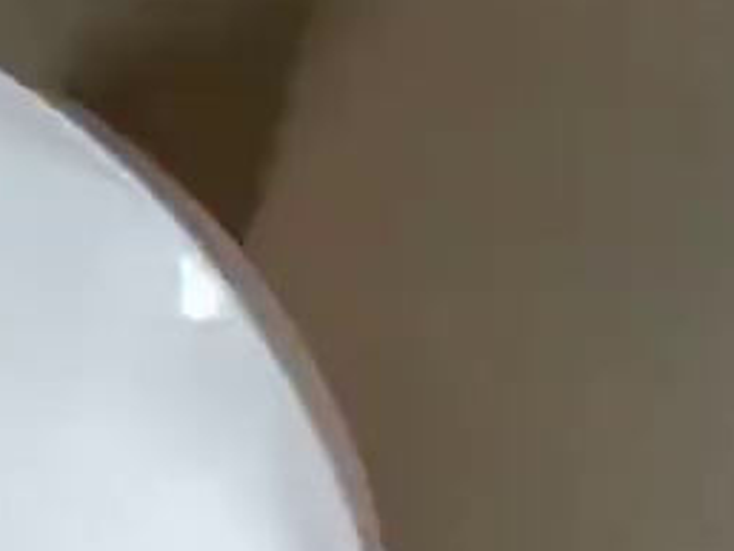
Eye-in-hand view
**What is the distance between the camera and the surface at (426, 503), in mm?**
281 millimetres

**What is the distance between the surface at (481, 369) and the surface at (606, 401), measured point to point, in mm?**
31 millimetres

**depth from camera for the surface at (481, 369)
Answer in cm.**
26.4 centimetres

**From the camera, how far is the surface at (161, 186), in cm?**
15.0 centimetres

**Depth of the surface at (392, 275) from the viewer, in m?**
0.258 metres

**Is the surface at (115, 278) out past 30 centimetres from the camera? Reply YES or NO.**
NO

